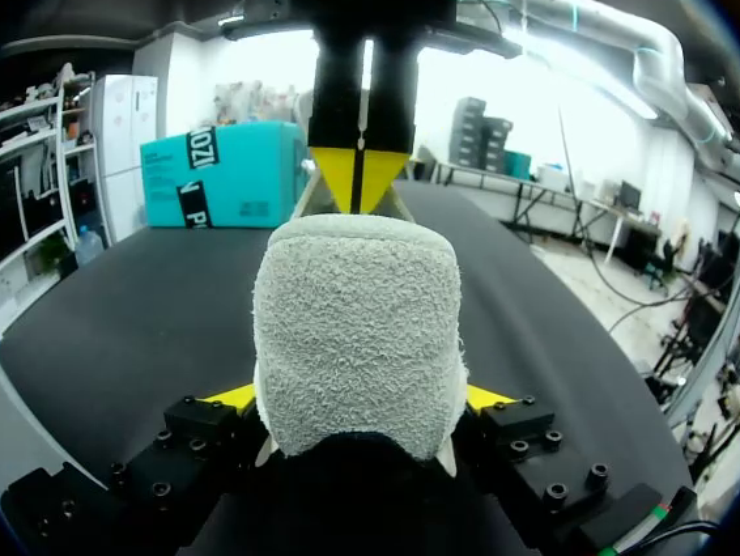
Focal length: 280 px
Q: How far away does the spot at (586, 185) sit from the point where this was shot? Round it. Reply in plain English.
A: From where the picture was taken, the spot at (586, 185) is about 252 centimetres away.
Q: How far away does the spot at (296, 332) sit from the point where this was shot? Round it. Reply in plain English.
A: From where the picture was taken, the spot at (296, 332) is about 6 centimetres away.
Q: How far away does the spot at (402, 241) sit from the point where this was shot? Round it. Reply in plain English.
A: From where the picture was taken, the spot at (402, 241) is about 7 centimetres away.
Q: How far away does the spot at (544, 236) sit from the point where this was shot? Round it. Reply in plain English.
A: From where the picture was taken, the spot at (544, 236) is about 321 centimetres away.
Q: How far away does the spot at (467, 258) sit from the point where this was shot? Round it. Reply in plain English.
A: From where the picture was taken, the spot at (467, 258) is about 35 centimetres away.
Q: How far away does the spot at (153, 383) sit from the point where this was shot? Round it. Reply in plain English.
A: From where the picture was taken, the spot at (153, 383) is about 13 centimetres away.
